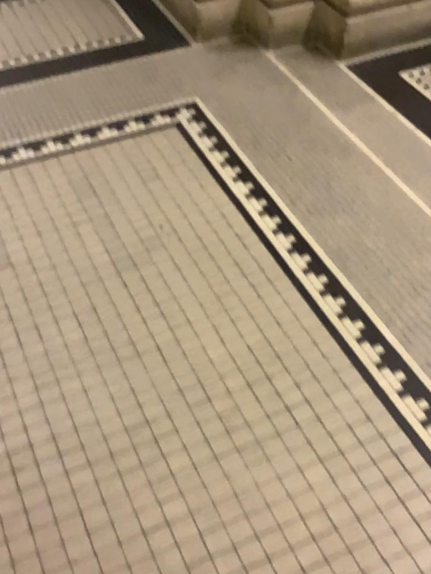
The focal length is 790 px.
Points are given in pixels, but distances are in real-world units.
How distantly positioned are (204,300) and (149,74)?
1073mm

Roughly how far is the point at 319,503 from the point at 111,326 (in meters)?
0.61

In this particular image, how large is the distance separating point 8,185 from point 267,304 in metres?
0.83

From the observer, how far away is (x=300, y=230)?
6.44 feet

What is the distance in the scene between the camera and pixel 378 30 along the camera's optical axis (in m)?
2.51

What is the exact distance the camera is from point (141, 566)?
1.33m

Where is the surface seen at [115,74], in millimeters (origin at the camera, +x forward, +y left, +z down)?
(2582, 321, -685)

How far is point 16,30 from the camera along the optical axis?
2842 mm

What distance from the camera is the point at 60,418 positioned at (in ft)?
5.11

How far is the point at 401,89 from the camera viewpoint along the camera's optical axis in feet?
8.11

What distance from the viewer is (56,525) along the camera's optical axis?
4.56ft

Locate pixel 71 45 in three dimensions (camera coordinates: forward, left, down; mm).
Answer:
(2748, 494, -829)

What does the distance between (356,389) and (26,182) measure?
109cm

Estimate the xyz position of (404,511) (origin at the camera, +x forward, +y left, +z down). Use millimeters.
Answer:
(1386, -333, 396)

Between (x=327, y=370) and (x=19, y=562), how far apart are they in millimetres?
697

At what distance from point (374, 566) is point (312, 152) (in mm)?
1239

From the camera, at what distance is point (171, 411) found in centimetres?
156

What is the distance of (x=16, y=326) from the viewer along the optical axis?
175cm
